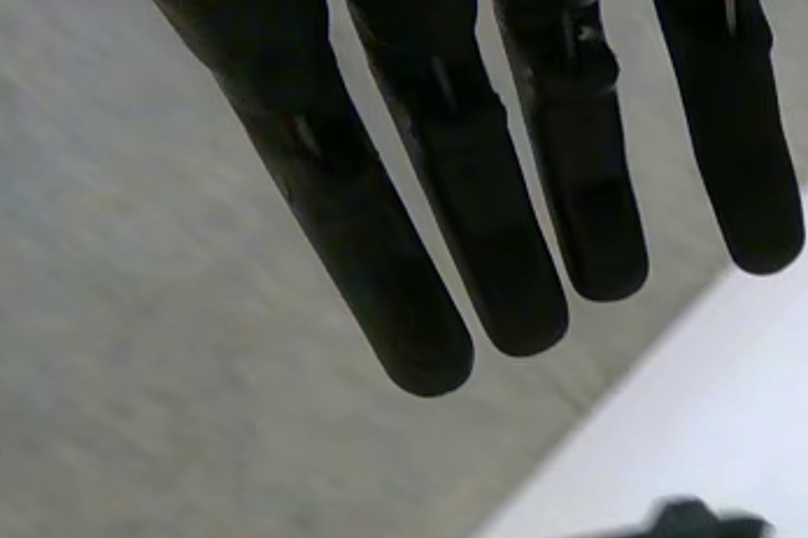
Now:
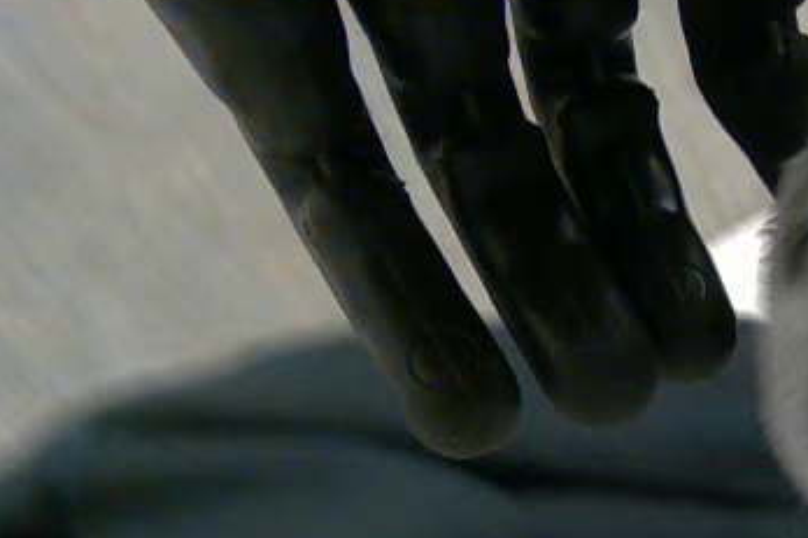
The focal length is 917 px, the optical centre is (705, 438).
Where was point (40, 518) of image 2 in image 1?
out of view
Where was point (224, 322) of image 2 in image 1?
out of view
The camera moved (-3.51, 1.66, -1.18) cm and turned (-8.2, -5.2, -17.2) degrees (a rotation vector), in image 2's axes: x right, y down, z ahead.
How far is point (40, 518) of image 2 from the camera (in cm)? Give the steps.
Match in image 1: out of view, so can't triangulate
Depth by eye ≈ 25.7 cm
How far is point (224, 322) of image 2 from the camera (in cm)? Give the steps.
Match in image 1: out of view, so can't triangulate
Depth by eye ≈ 63.0 cm
